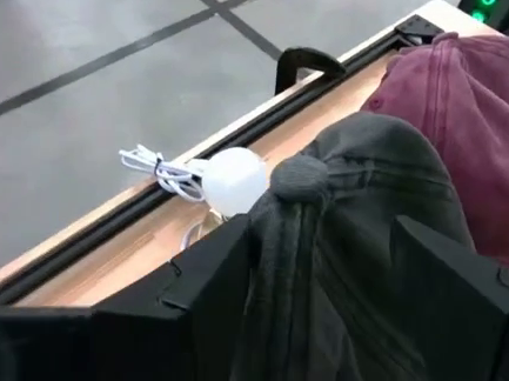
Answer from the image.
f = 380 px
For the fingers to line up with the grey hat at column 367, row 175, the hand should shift 1.8 cm to the right.
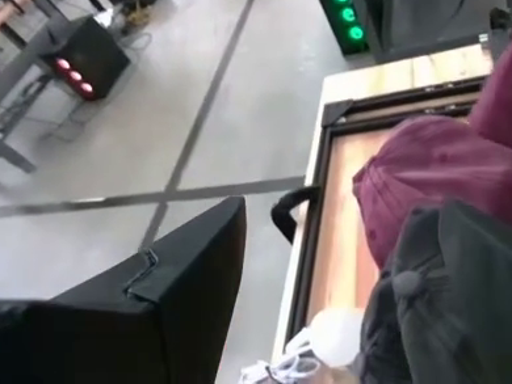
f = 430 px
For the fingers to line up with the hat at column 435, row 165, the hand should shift 10.5 cm to the right.
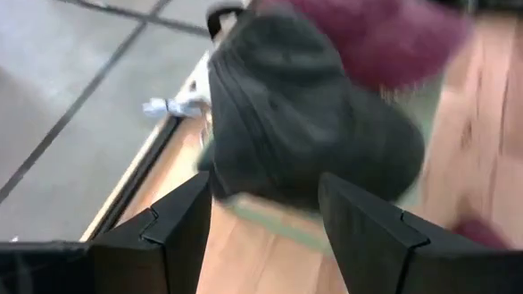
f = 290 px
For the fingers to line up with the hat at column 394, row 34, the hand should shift 15.1 cm to the right.
